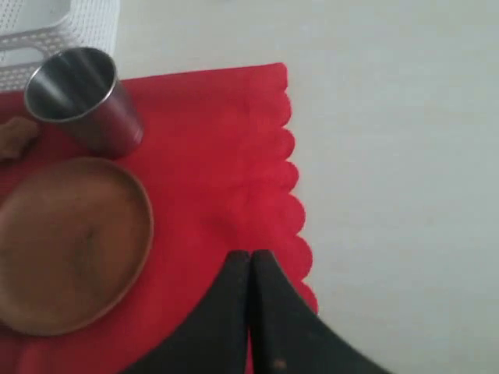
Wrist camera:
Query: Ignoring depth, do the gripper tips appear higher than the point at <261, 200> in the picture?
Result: No.
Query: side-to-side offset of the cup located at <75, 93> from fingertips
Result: Left 6.0 inches.
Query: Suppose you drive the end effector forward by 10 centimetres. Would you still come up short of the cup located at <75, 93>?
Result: Yes.
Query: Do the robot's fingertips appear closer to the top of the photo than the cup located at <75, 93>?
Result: No.
